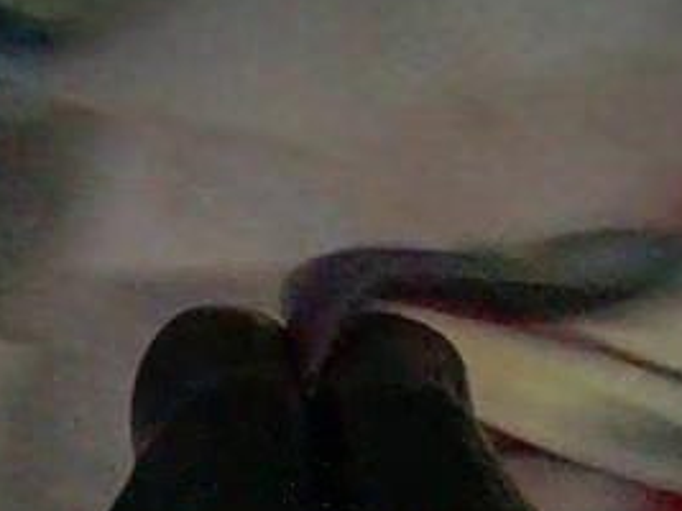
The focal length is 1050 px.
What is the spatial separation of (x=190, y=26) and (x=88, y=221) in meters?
0.18

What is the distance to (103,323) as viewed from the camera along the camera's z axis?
84.7 centimetres

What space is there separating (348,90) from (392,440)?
2.495 feet

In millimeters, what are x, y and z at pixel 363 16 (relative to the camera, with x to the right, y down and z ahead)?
(16, -185, 824)

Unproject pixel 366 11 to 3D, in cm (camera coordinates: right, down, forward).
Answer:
(1.8, -18.9, 82.4)

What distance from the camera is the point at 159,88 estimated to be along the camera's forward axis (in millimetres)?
863

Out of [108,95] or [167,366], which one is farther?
[108,95]

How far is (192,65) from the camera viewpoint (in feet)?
2.81

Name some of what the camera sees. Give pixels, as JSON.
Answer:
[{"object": "pale hanger", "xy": [496, 289]}]

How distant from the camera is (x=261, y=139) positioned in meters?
0.83

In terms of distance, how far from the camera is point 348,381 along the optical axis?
76 mm

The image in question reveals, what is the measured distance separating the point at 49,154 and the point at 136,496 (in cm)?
86.4

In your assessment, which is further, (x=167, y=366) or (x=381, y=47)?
(x=381, y=47)

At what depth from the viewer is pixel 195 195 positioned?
2.746ft

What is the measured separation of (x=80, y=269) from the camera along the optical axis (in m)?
0.86

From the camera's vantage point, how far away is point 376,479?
0.218ft
